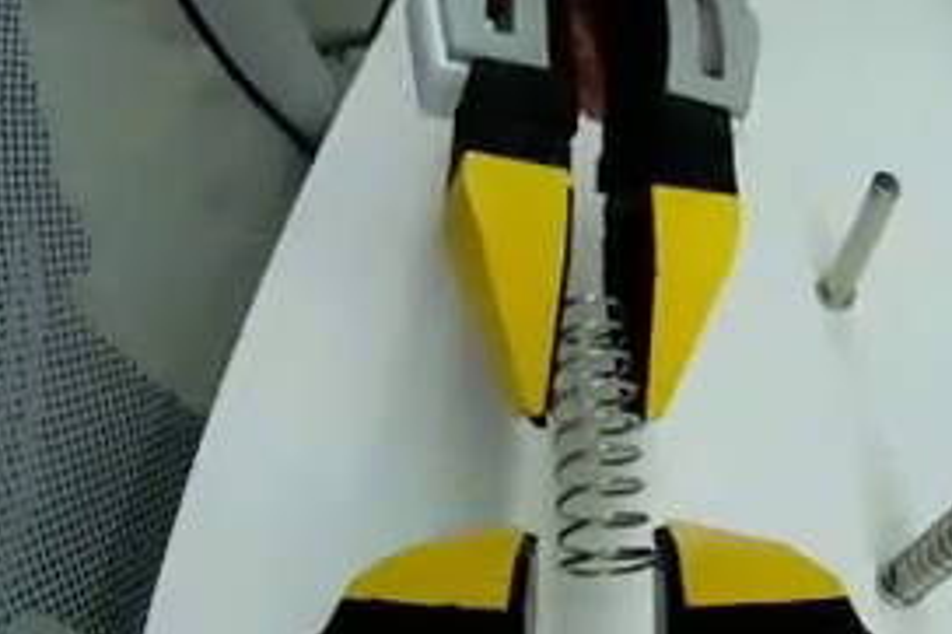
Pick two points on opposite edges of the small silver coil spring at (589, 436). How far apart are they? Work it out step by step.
Actual size: about 1.5 cm
Edges: (553, 440), (637, 431)
Size in pixels = sqrt((637 - 553)^2 + (440 - 431)^2) = 84 px
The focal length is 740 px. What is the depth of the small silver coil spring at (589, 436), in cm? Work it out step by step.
Depth = focal length * actual size / size in pixels = 740 * 1.5 / 84 = 13.2 cm
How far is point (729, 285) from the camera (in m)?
0.277
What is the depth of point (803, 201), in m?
0.318
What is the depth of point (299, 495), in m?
0.197
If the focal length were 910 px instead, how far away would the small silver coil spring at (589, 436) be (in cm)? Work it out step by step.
Depth = focal length * actual size / size in pixels = 910 * 1.5 / 84 = 16.2 cm
